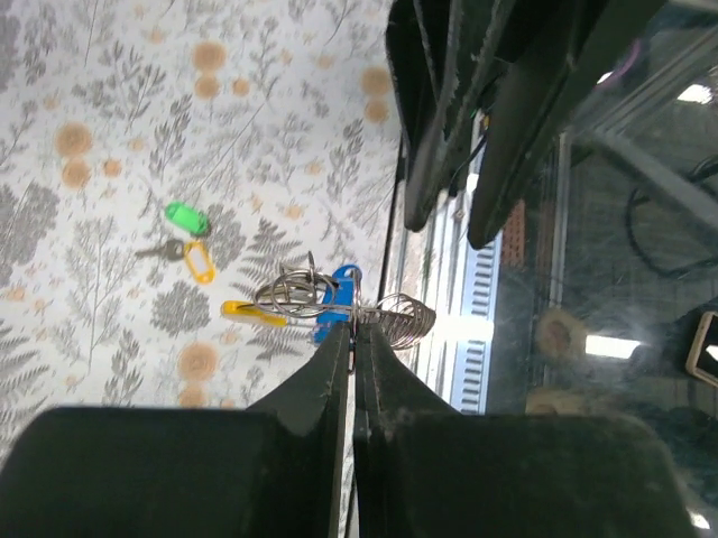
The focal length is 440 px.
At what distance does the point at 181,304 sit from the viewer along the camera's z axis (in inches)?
18.41

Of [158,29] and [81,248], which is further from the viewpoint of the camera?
[158,29]

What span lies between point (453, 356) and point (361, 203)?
0.203 meters

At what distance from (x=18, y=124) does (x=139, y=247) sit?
198mm

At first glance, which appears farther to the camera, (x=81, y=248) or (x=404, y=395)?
(x=81, y=248)

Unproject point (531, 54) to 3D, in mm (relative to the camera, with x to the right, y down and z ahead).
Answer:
(48, -63, 123)

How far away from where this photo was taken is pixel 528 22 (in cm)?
12.8

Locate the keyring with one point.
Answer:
[294,294]

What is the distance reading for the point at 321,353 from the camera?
0.109 m

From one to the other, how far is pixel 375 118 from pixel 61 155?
1.179 feet

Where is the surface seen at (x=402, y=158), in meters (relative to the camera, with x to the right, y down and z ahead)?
(0.048, -0.139, 0.521)

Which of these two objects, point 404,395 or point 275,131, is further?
point 275,131

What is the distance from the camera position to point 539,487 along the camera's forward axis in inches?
1.18

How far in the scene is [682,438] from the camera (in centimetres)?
49.4

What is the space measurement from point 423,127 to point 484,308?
1.307 feet

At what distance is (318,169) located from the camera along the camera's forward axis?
0.508 metres

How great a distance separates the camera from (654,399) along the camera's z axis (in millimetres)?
499

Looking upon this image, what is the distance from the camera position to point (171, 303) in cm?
46.7
